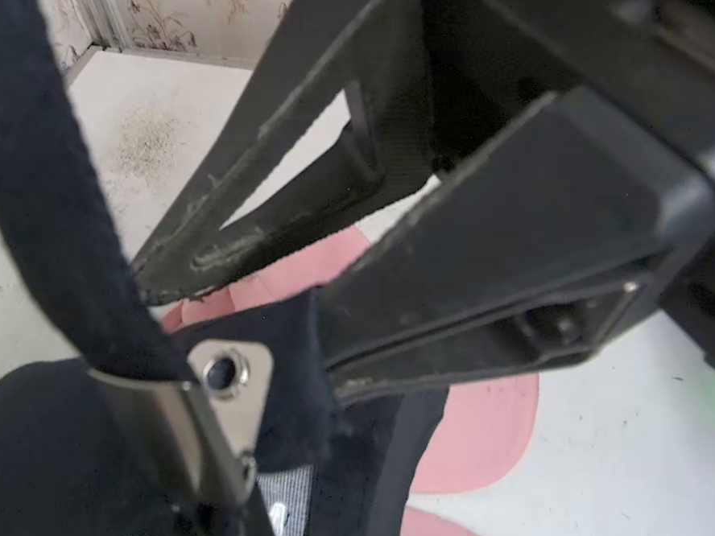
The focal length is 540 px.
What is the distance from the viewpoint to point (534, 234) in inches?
3.06

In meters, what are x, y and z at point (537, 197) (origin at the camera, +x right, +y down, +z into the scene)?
(0.022, -0.009, 0.078)

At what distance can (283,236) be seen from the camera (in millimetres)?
121

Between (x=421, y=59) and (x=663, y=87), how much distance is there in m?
0.04

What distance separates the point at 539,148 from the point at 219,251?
64 mm

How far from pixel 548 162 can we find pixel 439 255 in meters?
0.02

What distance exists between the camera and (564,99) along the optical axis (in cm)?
7.9

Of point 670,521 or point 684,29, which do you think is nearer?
point 684,29

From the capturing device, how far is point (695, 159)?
0.07 m

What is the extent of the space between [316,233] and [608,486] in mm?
373

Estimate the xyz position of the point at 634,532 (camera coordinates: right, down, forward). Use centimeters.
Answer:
(16.4, 15.1, 41.9)

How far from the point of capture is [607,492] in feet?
1.41

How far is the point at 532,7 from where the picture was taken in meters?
0.08

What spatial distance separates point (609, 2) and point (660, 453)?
42.0 centimetres

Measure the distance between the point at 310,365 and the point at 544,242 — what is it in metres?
0.04

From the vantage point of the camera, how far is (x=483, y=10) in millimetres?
87

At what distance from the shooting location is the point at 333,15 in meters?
0.09

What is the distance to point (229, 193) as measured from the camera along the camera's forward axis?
98 mm

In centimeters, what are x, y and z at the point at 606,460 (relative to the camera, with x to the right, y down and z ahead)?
(15.8, 11.7, 43.8)

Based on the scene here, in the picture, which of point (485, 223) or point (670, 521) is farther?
point (670, 521)
